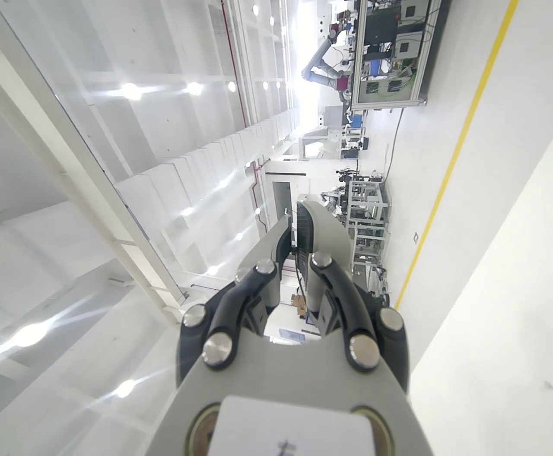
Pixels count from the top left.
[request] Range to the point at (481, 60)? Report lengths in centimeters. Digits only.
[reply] 146.6
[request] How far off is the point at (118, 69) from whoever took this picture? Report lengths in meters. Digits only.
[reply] 3.758
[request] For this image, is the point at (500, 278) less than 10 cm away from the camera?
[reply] no
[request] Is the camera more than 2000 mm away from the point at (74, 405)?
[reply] yes
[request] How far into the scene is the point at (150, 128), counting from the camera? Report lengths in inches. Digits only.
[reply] 174.1
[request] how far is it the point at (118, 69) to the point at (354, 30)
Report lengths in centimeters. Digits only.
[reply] 441.9
